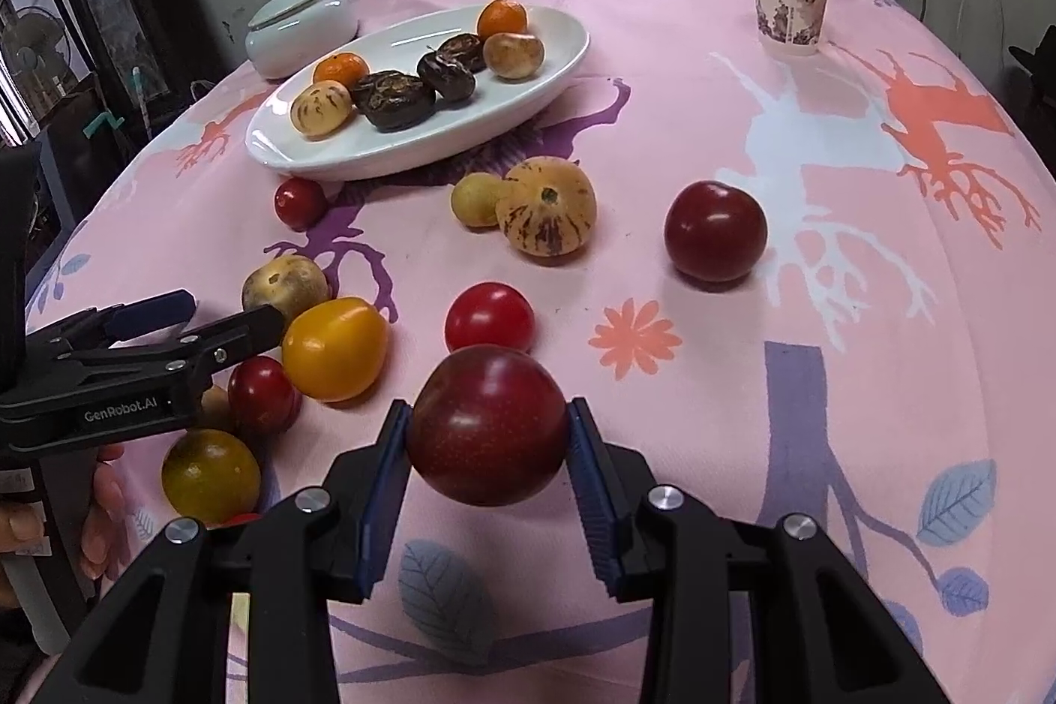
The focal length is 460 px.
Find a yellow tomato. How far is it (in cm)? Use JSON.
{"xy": [332, 351], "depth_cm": 15.5}
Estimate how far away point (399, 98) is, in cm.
26.8
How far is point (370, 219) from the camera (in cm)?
23.9
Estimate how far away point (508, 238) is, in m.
0.189
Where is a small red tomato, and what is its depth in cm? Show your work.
Position in the image: (490, 311)
Endpoints: (447, 316), (534, 317)
Size in the image = √((534 − 447)² + (317 − 316)²) = 87 px
Actual size ≈ 3.0 cm
Depth = focal length × actual size ÷ size in the image = 460 × 3.0 ÷ 87 = 15.9 cm
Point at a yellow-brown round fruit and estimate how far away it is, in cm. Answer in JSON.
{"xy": [211, 473], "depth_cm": 13.2}
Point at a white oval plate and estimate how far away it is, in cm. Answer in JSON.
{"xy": [394, 43], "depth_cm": 37.2}
